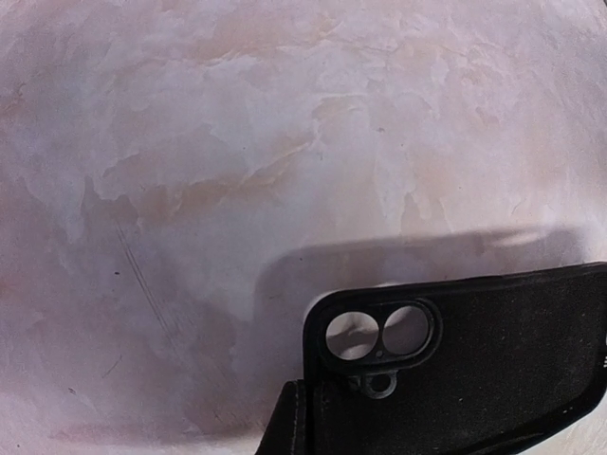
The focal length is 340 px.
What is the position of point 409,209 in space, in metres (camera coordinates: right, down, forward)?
(0.036, -0.007, 0.112)

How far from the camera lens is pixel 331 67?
0.359ft

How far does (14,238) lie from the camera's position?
9.2 cm

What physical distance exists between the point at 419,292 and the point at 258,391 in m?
0.06

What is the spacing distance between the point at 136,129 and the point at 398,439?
0.462 feet

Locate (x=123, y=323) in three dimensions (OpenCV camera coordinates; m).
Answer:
(-0.060, 0.032, 0.098)

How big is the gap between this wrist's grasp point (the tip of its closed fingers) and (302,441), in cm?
2.9

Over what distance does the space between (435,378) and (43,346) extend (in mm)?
142

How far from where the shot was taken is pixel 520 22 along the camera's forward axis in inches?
4.91

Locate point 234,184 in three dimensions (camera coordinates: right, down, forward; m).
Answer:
(-0.022, -0.014, 0.104)

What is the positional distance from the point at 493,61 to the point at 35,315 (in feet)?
0.70

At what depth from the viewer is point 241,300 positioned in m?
0.10

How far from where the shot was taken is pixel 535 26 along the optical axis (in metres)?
0.13

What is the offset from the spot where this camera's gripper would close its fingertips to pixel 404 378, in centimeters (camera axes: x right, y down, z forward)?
(3.2, -0.1, 0.6)

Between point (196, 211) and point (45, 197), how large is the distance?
59mm

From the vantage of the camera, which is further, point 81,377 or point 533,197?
point 533,197

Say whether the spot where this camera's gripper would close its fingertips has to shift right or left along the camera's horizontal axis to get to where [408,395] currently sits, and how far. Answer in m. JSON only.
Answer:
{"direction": "right", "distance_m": 0.034}

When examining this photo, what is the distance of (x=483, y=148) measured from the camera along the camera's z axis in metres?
0.12

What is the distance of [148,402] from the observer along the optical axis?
9.8cm

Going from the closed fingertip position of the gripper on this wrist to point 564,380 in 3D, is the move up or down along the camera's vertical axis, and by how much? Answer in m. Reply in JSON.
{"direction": "down", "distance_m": 0.021}

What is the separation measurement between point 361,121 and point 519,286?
0.08m

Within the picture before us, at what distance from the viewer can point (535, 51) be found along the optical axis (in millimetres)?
125

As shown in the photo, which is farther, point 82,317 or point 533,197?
point 533,197

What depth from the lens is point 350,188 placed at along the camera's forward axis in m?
0.11
